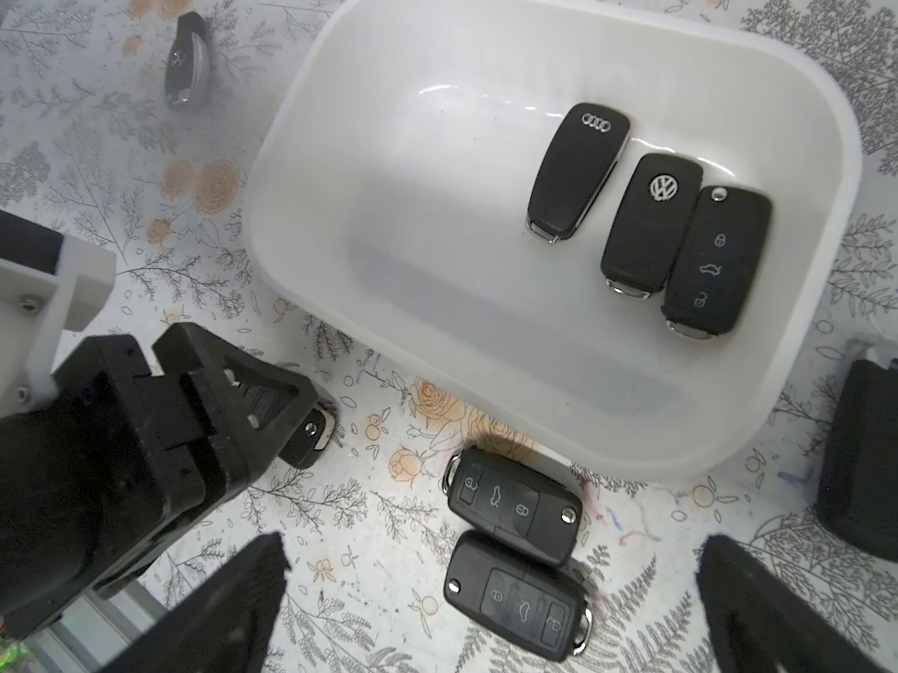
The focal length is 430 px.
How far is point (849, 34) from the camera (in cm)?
21.6
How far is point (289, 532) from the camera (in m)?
0.248
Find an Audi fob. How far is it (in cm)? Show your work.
Location: (593, 134)
Edges: (545, 156), (601, 186)
Size in the image = √((601 − 545)² + (186 − 156)²) = 64 px
Real size ≈ 3.3 cm
Distance = focal length × real size ÷ size in the image = 430 × 3.3 ÷ 64 = 22.2 cm
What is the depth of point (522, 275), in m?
0.235
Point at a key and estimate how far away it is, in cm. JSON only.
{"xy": [507, 592], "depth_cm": 19.7}
